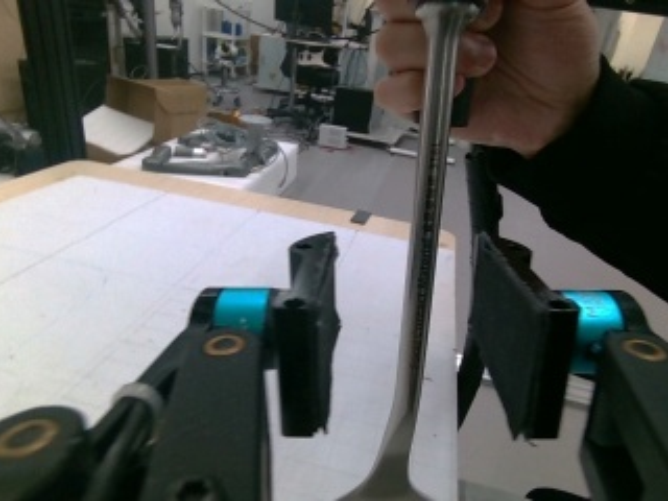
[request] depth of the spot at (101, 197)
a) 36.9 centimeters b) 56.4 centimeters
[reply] b)
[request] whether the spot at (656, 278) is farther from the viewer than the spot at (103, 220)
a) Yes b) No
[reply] b)
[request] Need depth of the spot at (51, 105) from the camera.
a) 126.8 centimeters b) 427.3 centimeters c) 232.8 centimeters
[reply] a)
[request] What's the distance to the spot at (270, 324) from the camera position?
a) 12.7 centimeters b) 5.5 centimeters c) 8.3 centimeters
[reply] c)
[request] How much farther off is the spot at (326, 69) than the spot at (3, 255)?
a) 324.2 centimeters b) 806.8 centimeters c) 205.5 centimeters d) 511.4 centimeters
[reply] a)
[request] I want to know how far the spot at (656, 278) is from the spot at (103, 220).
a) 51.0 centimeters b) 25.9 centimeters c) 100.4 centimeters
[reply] a)
